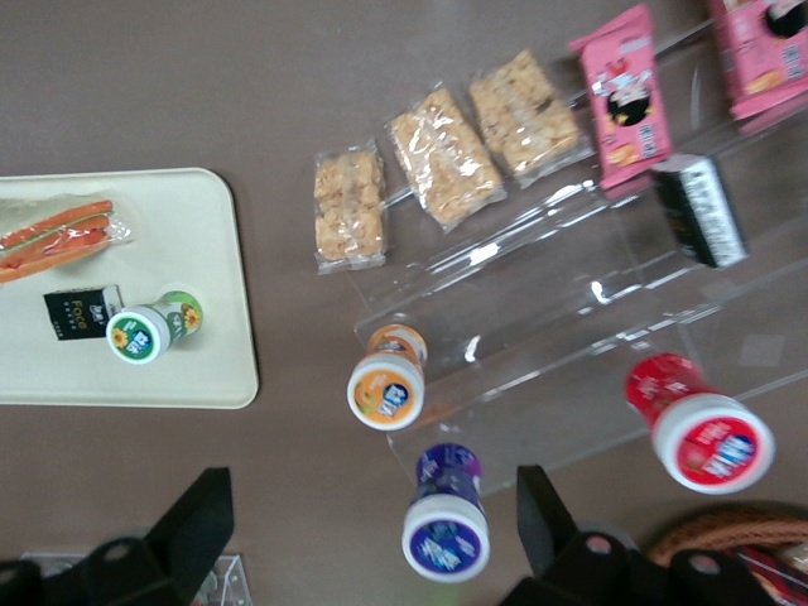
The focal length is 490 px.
How wide do my fingers need to spread to hold the purple canister in cm? Return JSON.
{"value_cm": 4.9}
The purple canister length in cm? Return JSON.
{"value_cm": 9.3}
